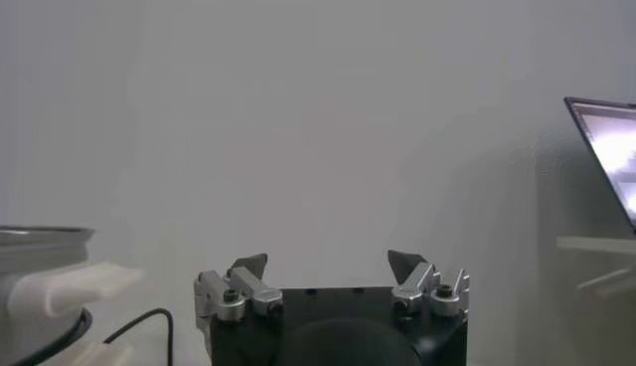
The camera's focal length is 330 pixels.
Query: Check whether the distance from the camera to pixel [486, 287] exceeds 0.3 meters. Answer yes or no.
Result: yes
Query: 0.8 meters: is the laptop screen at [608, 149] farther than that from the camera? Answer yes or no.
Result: no
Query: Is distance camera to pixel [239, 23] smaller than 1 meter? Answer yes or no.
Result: yes
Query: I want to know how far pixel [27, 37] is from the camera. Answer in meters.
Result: The camera is 0.519 meters from pixel [27, 37].
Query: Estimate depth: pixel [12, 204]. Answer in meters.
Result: The camera is 0.507 meters from pixel [12, 204].
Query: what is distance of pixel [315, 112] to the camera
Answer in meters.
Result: 0.579 meters from the camera.
